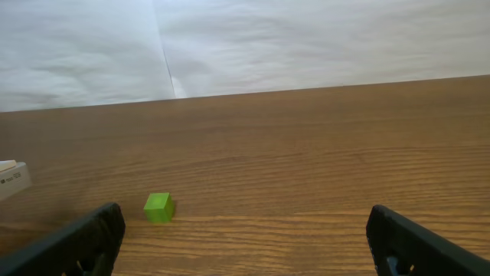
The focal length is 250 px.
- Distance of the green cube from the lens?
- About 30.3 cm
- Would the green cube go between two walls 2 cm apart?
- No
